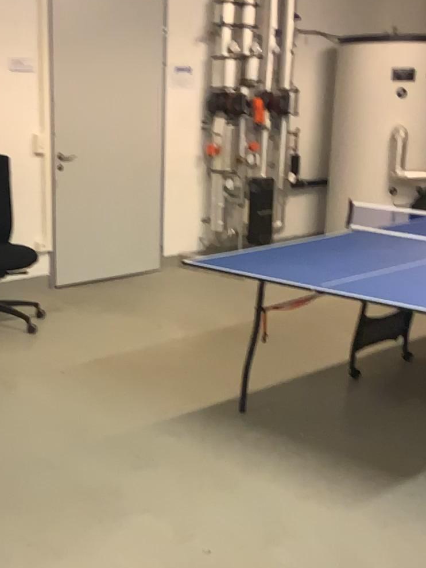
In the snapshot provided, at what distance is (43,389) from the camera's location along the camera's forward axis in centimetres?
466

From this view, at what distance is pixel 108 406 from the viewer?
447 cm

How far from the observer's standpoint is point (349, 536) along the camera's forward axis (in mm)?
3256

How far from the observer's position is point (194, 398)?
183 inches

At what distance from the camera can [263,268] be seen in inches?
162

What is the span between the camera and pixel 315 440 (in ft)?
13.6

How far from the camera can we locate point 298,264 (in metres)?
4.18

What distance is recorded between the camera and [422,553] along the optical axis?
3151 millimetres
